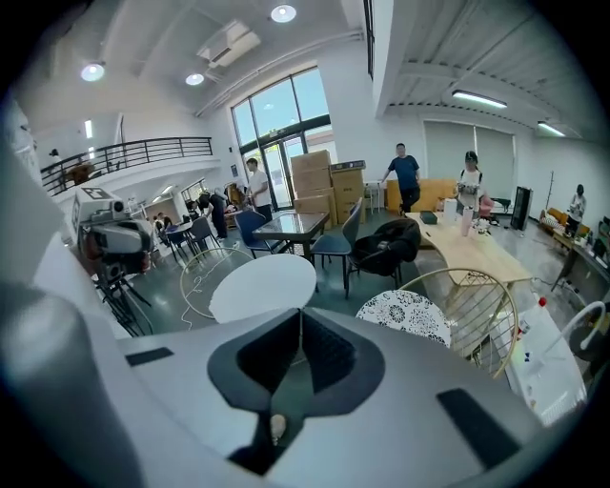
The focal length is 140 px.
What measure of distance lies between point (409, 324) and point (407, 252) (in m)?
0.428

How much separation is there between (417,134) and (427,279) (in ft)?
13.589

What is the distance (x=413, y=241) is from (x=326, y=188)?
2581mm

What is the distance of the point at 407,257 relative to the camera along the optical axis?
748mm

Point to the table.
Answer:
(262, 285)

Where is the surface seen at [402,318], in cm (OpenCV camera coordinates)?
(42.1, 32.0, 50.4)

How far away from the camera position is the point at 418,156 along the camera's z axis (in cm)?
302.6

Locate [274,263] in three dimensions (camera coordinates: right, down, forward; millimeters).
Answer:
(-164, 112, 802)

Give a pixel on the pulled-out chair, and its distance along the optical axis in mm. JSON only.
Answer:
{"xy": [407, 312], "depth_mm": 514}

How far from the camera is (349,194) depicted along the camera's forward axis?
9.637 ft

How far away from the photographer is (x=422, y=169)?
312.2 cm

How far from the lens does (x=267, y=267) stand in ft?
2.576

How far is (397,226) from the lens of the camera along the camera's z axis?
1042mm

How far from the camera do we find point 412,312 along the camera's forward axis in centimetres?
50.5

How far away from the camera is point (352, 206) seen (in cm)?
301.7
